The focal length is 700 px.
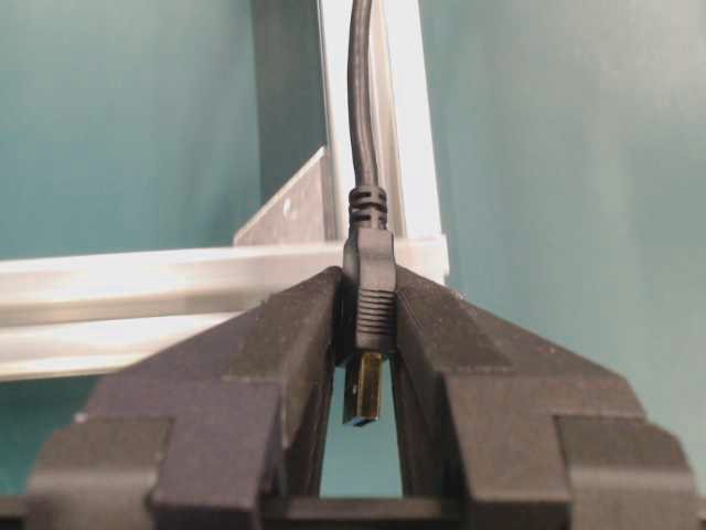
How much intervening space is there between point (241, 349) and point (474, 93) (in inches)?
6.58

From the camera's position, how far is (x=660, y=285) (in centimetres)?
22.7

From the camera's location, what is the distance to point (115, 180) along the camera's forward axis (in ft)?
0.726

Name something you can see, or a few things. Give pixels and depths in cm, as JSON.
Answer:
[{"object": "plug", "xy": [370, 298], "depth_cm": 13.8}]

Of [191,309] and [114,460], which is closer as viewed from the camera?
[114,460]

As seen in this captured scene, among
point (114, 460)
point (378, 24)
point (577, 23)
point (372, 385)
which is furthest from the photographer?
point (577, 23)

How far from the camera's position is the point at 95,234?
217 mm

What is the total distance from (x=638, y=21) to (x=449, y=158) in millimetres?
86

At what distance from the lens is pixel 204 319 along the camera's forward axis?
0.190 m

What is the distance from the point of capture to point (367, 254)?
0.475 feet

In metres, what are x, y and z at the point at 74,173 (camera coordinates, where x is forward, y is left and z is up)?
(0.221, 0.084, 0.027)

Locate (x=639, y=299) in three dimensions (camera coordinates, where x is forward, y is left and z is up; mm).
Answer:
(226, -96, -13)

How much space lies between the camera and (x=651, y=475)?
6.8 centimetres

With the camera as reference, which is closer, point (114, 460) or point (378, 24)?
point (114, 460)

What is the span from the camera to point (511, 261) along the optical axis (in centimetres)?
22.5

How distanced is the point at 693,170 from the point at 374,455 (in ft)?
0.469

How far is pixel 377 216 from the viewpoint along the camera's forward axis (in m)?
0.155

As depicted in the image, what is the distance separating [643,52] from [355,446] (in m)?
0.166
